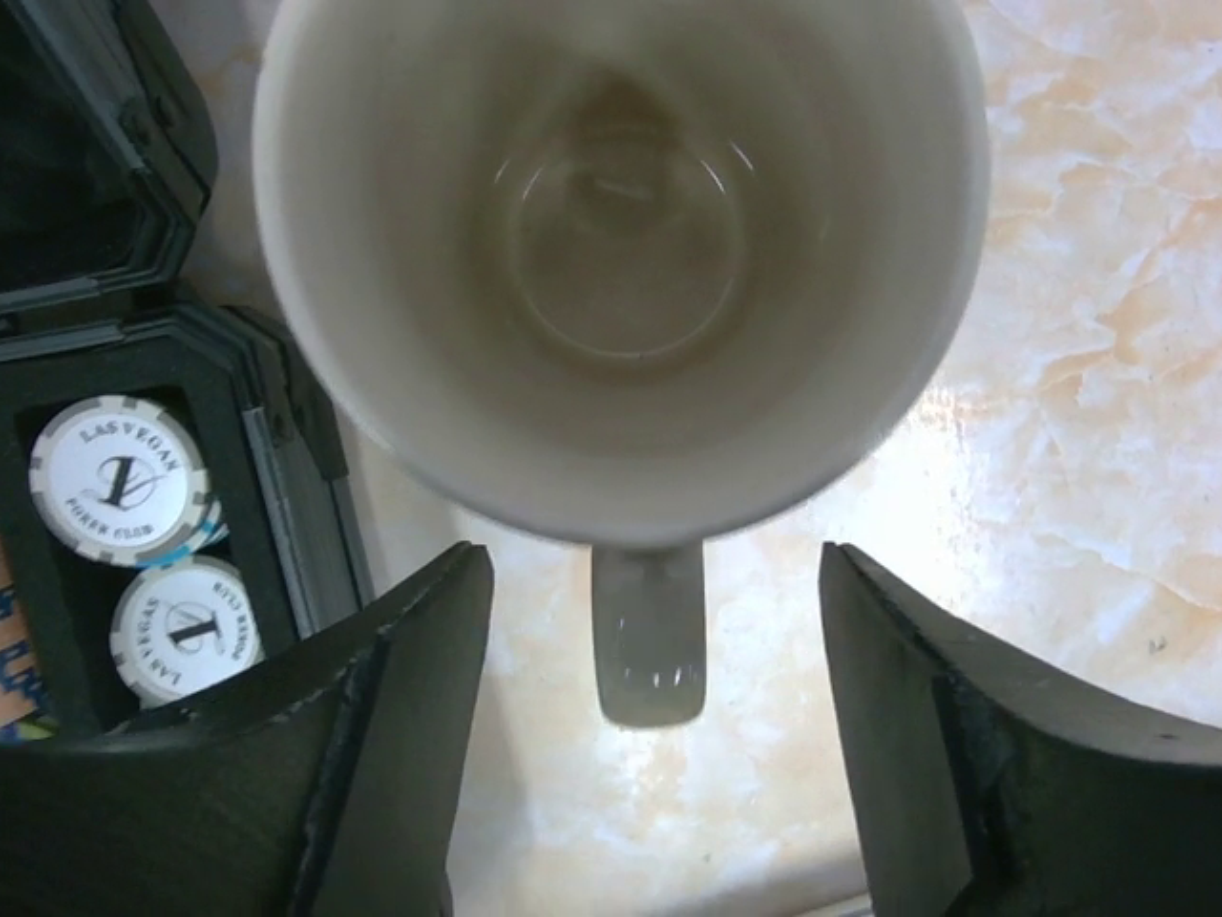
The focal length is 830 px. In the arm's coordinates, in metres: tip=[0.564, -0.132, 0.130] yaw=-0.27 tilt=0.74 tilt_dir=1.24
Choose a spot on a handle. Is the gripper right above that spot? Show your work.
Handle: pixel (648, 597)
Spot straight below the gripper: (653, 565)
Error right in the picture ≈ -0.001 m
Error up in the picture ≈ 0.002 m
Picture right, in the arm's axes = (cos(yaw), sin(yaw)) = (cos(-0.27), sin(-0.27)) = (0.964, -0.267)
Picture up, in the arm's axes = (-sin(yaw), cos(yaw)) = (0.267, 0.964)
Move = error right × picture right + error up × picture up = -0.001 × (0.964, -0.267) + 0.002 × (0.267, 0.964) = (0.000, 0.002) m
New position = tip + move = (0.564, -0.132) + (0.000, 0.002) = (0.564, -0.130) m
Distance to move = √(0.000² + 0.002²) = 0.002 m
Lined up (within 0.02 m)? 0.002 < 0.02, so yes
